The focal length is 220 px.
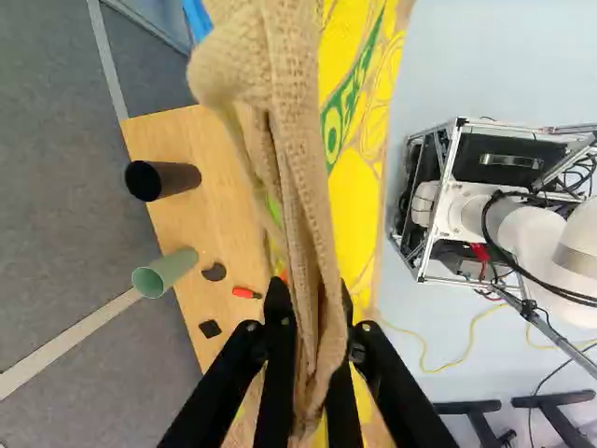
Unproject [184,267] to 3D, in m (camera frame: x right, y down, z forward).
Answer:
(-0.356, 0.102, 0.638)

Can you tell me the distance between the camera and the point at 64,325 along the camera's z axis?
488 millimetres

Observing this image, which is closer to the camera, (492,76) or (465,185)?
(465,185)

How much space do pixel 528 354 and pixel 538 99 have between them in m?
1.570

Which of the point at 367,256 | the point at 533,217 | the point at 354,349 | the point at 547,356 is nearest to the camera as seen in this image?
the point at 354,349

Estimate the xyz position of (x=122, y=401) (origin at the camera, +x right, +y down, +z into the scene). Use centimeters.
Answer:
(-51.5, 47.1, 59.9)

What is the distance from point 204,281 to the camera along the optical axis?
744 millimetres

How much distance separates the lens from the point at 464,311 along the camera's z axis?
56.16 inches

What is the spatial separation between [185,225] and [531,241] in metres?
0.884

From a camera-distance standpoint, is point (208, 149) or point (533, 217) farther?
point (208, 149)

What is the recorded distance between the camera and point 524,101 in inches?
41.02

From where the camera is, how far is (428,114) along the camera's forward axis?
1102 millimetres

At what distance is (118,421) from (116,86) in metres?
0.954

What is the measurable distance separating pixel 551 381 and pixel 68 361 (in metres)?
2.606

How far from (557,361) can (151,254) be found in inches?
97.06

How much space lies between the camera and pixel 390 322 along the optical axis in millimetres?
1525

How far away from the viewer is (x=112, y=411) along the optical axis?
1.866 ft

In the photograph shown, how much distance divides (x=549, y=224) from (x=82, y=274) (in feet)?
3.506

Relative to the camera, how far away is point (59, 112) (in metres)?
0.505

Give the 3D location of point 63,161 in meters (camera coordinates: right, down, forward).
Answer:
(-0.578, -0.165, 0.511)

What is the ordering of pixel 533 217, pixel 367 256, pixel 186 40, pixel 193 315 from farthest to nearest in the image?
pixel 186 40
pixel 193 315
pixel 533 217
pixel 367 256

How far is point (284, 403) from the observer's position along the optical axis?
88 millimetres

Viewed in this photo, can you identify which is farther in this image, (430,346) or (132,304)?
(430,346)
